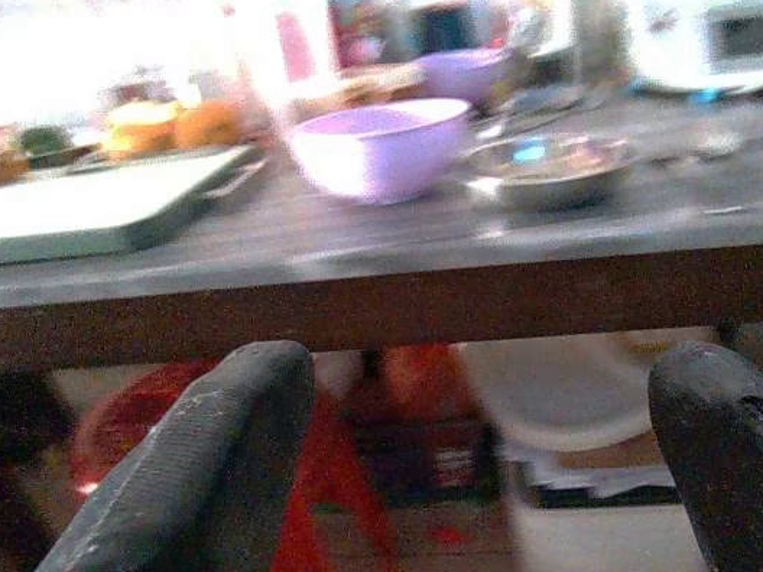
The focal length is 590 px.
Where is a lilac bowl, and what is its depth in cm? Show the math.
Position in the image: (374, 153)
Opposite edges: (299, 165), (464, 143)
Apparent span = sqrt((464 - 299)^2 + (165 - 143)^2) = 166 px
Actual span ≈ 13.1 cm
Distance from the camera = focal length * actual span / apparent span = 590 * 13.1 / 166 = 46.6 cm
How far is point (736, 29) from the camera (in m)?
0.677
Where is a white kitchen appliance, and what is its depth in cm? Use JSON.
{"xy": [740, 44], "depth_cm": 67.3}
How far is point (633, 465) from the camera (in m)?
0.822
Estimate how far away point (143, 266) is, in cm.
41.3
